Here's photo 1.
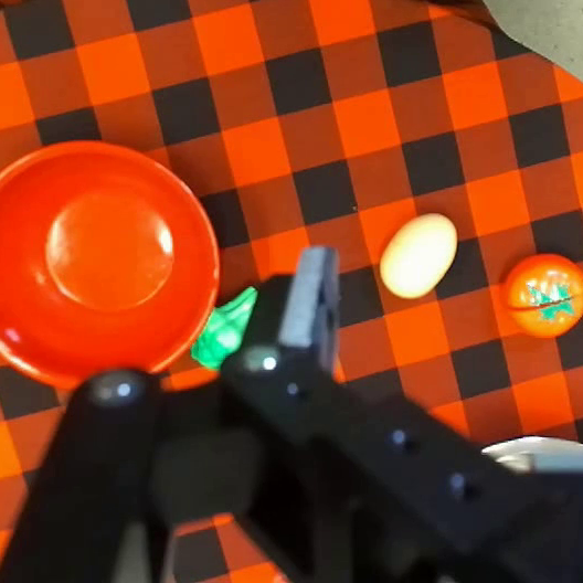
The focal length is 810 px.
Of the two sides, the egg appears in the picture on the right.
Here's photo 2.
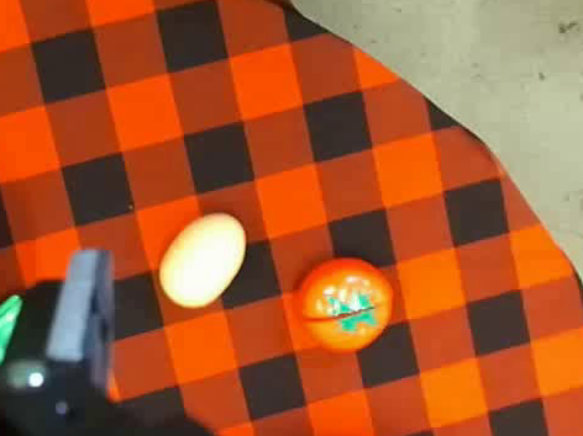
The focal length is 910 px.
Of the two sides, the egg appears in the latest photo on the left.
